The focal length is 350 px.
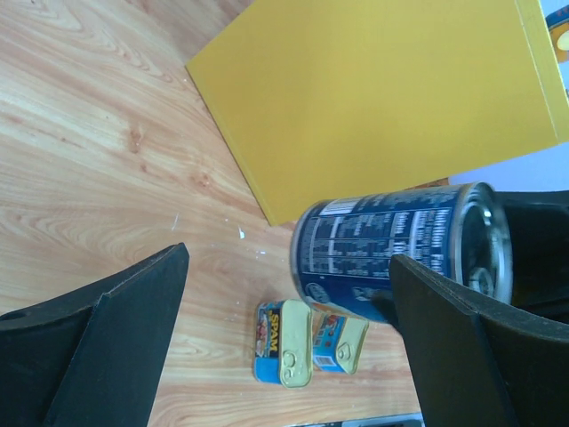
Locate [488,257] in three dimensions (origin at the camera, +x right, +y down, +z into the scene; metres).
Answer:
(0.105, 0.022, 0.183)

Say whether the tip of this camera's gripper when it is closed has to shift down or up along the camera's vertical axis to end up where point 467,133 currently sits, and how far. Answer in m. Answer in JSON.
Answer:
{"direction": "up", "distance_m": 0.092}

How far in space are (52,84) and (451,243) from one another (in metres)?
0.36

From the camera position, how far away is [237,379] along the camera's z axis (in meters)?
0.40

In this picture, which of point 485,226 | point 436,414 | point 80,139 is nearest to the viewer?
point 436,414

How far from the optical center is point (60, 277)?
0.29 metres

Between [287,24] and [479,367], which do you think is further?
[287,24]

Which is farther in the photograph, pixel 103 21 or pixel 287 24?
pixel 103 21

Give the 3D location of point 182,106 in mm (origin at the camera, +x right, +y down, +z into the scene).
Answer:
(-132, -136, 425)

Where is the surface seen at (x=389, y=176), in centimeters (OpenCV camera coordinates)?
(10.4, -4.2, 36.2)

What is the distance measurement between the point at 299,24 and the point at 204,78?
15.0 cm

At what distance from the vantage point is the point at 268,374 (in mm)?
397

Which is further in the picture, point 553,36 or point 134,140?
point 553,36

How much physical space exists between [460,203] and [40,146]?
13.20 inches

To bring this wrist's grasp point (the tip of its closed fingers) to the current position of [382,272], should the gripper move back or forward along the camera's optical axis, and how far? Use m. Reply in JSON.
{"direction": "forward", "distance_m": 0.028}

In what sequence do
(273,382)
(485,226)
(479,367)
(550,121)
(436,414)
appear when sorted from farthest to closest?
(273,382)
(550,121)
(485,226)
(436,414)
(479,367)

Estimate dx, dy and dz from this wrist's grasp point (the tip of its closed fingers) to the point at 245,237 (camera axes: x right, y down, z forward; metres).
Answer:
(-0.057, 0.008, 0.304)

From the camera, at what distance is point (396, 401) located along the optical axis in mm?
635

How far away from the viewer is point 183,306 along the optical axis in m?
0.37

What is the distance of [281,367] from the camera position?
383 millimetres

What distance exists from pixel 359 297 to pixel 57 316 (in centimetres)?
14.6

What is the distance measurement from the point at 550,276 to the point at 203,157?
365 mm

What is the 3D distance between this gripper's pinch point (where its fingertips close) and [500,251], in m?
0.12

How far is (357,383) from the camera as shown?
22.06 inches

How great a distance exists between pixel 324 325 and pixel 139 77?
1.326 ft

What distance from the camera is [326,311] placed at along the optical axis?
22.0 cm

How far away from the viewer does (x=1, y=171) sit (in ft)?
0.91
